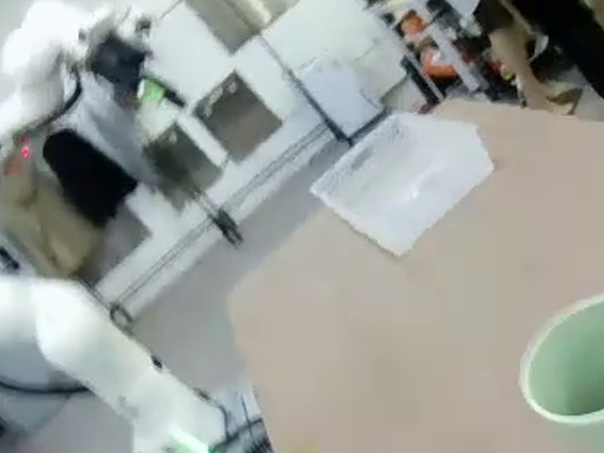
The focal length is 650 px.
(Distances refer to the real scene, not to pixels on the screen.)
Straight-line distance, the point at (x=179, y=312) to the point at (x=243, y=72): 1.6 m.
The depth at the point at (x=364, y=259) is 1.0 m.
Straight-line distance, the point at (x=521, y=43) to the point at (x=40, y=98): 2.0 m.
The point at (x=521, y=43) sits 2.4 m from the camera.
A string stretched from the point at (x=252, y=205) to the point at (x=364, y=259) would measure 3.4 m.
